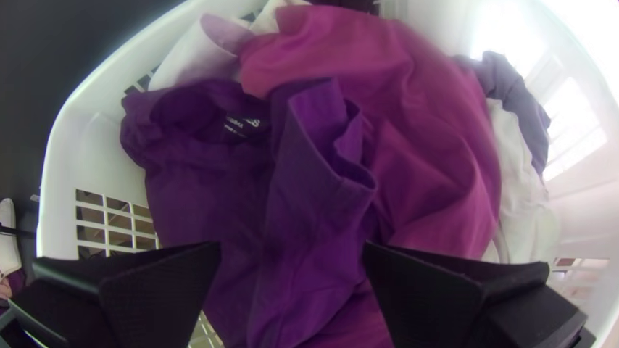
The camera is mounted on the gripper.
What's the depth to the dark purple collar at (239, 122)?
17 cm.

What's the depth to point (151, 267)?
5 cm.

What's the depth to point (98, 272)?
4 cm.

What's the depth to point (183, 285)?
7 cm.

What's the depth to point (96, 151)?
19 cm.

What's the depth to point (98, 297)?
3 cm.

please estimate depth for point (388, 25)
18 cm.

